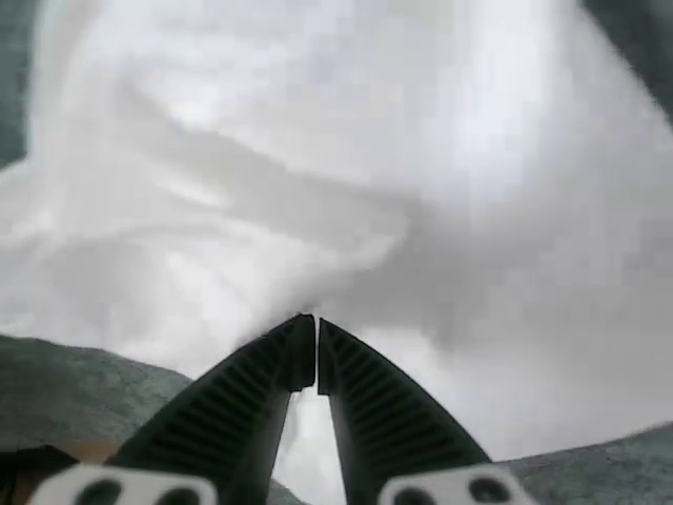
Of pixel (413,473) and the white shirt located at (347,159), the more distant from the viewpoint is the white shirt located at (347,159).
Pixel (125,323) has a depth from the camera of 17 centimetres.
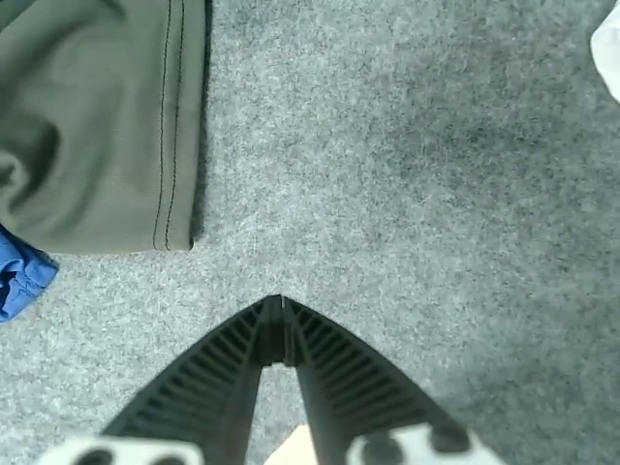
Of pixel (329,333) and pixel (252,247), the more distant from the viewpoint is pixel (252,247).
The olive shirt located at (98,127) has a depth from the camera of 23 centimetres.
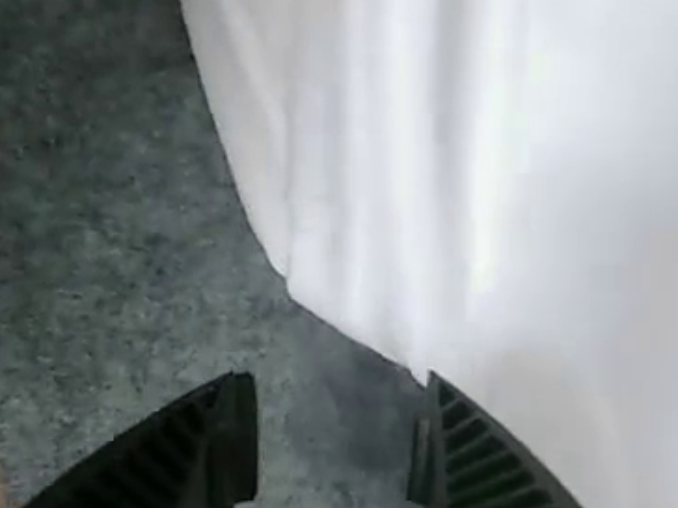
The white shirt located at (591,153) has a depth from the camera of 16 centimetres.
